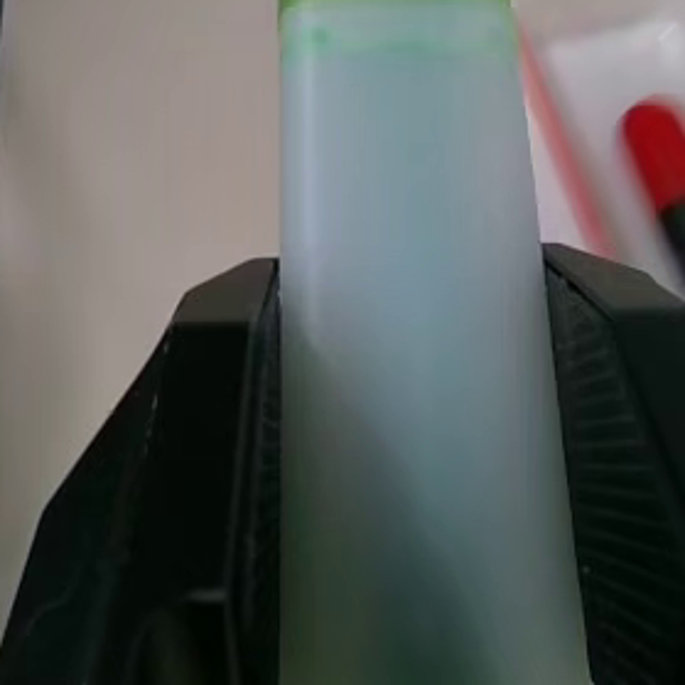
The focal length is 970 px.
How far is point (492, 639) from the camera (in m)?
0.076
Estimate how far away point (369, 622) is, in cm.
7.7
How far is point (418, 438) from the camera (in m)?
0.081
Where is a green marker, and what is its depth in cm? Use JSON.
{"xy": [430, 607], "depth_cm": 7.7}
